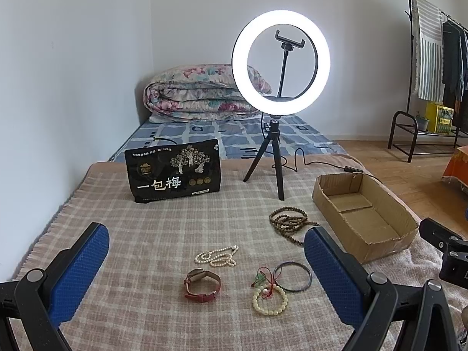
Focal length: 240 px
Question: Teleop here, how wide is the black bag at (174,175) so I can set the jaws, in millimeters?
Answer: 141 mm

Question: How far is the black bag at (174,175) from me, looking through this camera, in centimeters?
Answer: 59.0 cm

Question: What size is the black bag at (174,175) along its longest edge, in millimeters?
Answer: 236 mm

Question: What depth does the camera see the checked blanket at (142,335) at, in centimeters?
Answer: 26.4 cm

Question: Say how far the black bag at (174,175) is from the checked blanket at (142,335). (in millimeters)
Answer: 391 mm

